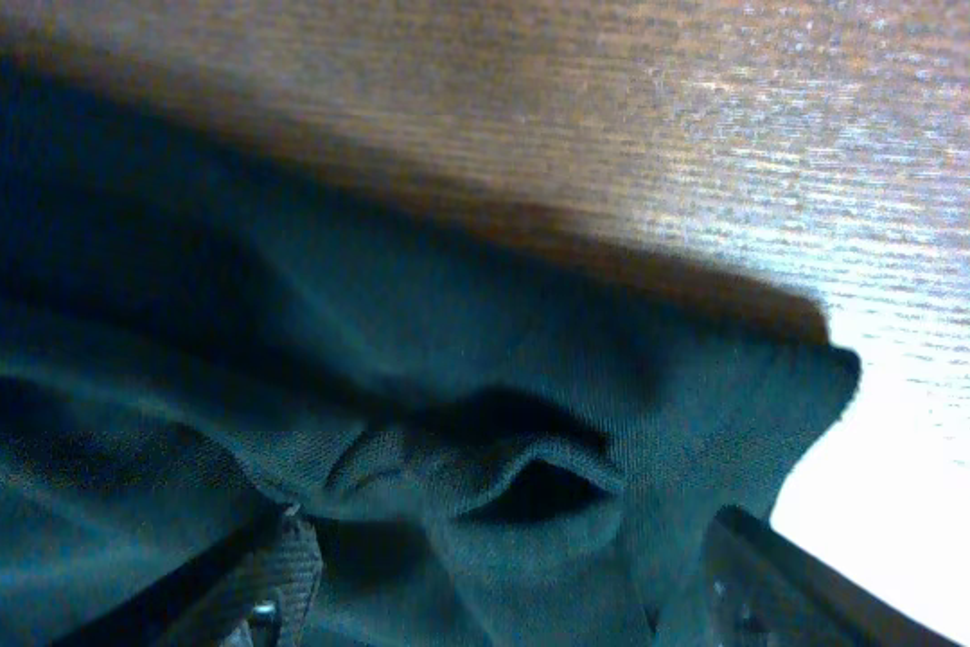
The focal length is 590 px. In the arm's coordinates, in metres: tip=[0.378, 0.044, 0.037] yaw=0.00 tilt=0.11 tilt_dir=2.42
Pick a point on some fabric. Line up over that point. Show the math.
Fabric: at (234, 347)
Spot straight below the gripper: (514, 468)
Gap right in the picture ≈ -0.060 m
Gap up in the picture ≈ 0.017 m
Picture right, in the arm's axes = (cos(yaw), sin(yaw)) = (cos(0.00), sin(0.00)) = (1.000, 0.000)
Picture up, in the arm's axes = (-sin(yaw), cos(yaw)) = (0.000, 1.000)
Move = gap right × picture right + gap up × picture up = -0.060 × (1.000, 0.000) + 0.017 × (0.000, 1.000) = (-0.060, 0.017) m
New position = tip + move = (0.378, 0.044) + (-0.060, 0.017) = (0.318, 0.061) m
Distance to move = √((-0.060)² + 0.017²) = 0.062 m
Lined up already (within 0.02 m)? 0.062 ≥ 0.02, so no
